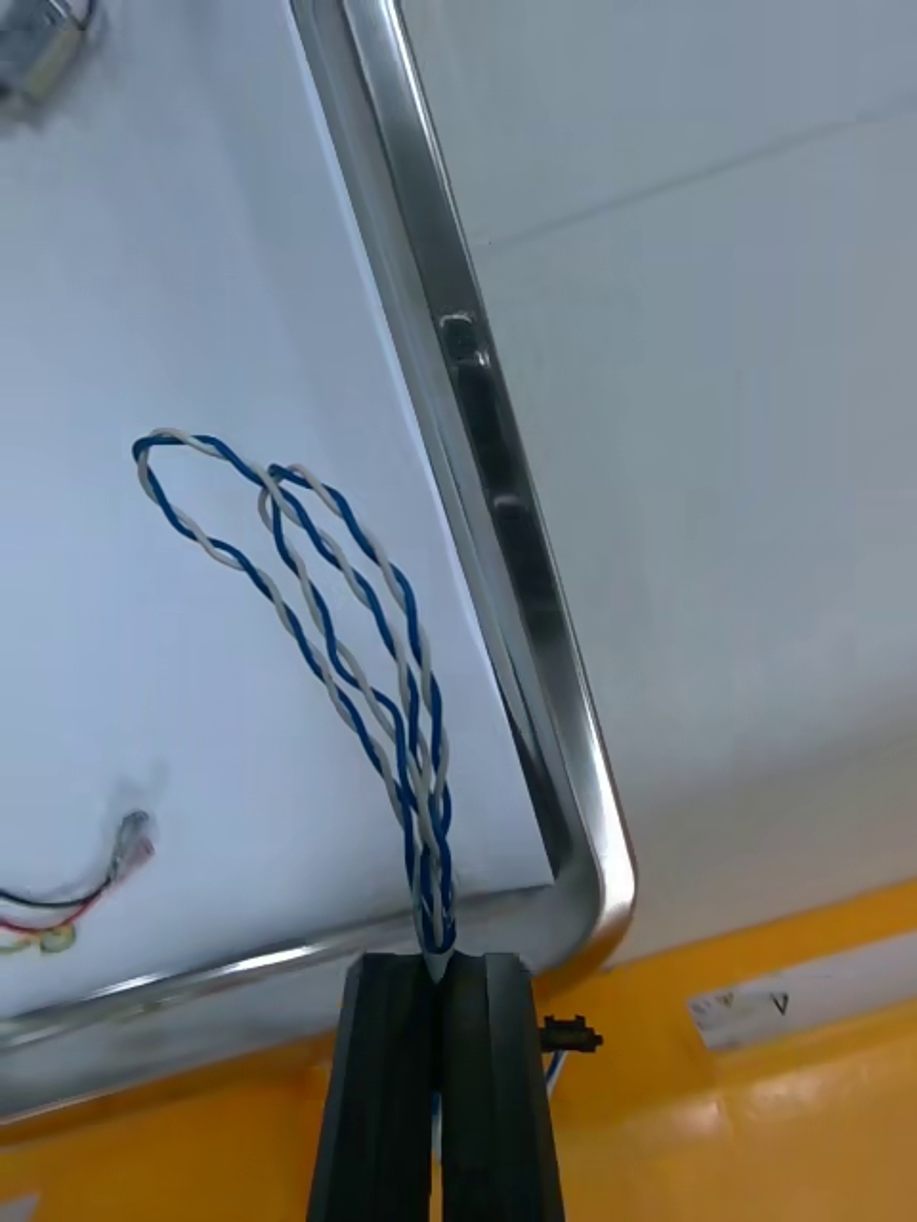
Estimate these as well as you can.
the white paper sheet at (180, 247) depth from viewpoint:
189mm.
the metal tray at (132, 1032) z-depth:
237mm.
